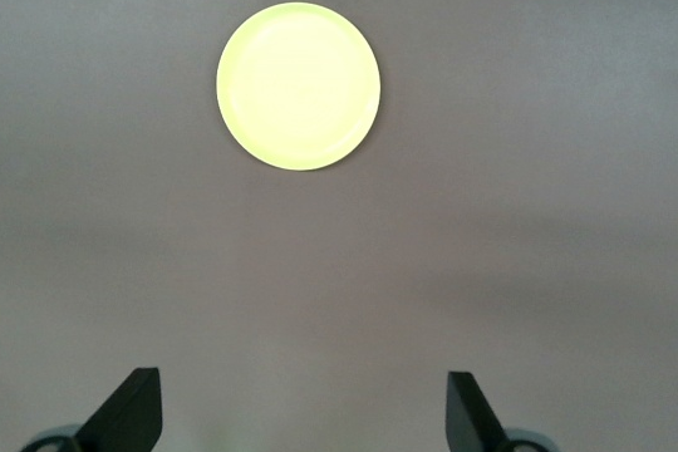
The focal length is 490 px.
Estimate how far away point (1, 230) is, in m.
0.615
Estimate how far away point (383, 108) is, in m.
0.570
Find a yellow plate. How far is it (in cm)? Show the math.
Position in the image: (296, 69)
Edge pixels: (298, 3), (298, 170)
Size in the image = 170 − 3 = 167 px
Actual size ≈ 18.7 cm
Depth = focal length × actual size / size in the image = 490 × 18.7 / 167 = 54.9 cm
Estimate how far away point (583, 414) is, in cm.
66.2
